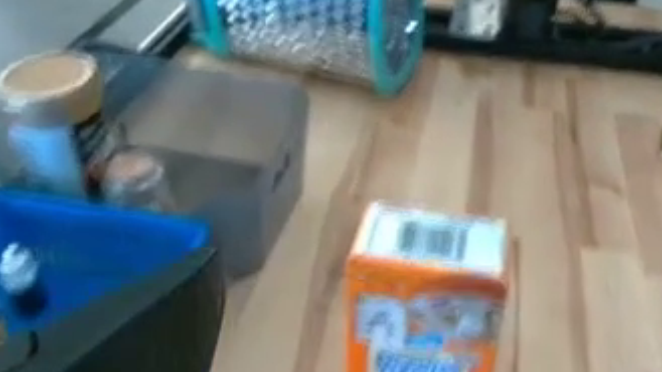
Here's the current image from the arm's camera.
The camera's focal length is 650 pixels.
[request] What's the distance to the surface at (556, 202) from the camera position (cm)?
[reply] 50.2 centimetres
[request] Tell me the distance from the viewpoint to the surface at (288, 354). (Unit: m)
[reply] 0.402 metres
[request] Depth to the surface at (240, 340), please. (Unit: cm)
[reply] 41.2 centimetres
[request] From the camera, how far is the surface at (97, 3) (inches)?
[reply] 107.3 inches
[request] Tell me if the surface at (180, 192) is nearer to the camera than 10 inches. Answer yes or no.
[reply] no
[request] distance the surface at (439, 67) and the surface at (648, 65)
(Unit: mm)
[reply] 222 millimetres
